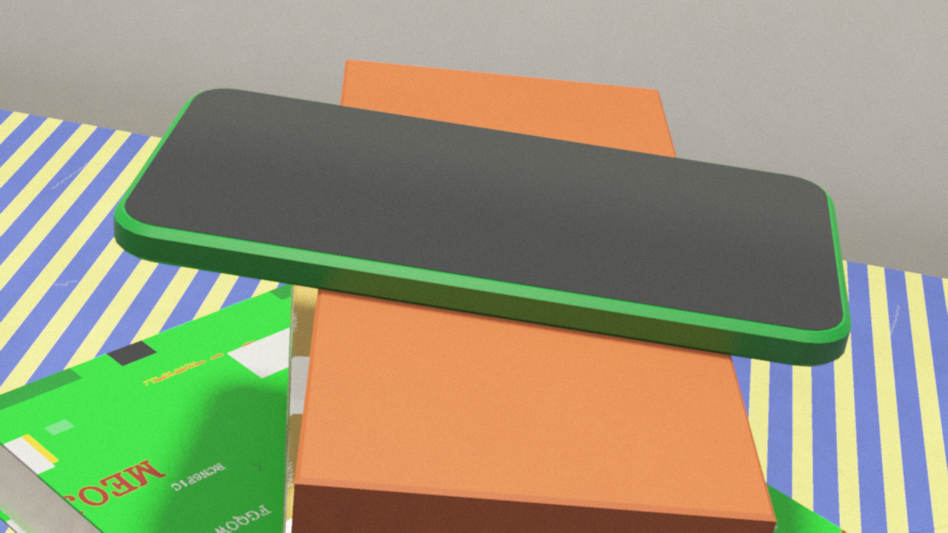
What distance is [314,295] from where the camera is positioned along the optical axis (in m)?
0.424

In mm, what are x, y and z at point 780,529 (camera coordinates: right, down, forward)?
(74, 64, 407)

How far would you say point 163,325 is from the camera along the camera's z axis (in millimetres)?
593

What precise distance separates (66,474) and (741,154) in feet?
1.288

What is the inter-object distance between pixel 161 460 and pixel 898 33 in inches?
15.46

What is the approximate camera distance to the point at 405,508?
0.924 ft

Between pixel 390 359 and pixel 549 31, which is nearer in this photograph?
pixel 390 359

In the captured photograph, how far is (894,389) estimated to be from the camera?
0.611 m

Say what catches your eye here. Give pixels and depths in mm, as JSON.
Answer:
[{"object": "phone", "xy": [494, 225], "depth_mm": 345}]

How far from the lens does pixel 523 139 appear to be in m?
0.382

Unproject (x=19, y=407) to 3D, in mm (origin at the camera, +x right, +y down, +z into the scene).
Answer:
(-112, 35, 415)

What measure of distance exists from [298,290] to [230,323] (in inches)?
1.61

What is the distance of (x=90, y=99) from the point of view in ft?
2.468

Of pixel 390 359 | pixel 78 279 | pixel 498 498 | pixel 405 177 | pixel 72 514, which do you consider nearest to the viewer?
pixel 498 498

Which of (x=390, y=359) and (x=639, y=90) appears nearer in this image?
(x=390, y=359)

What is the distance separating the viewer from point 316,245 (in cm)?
32.9

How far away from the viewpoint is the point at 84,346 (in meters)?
0.576

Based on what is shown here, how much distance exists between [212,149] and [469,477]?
112mm
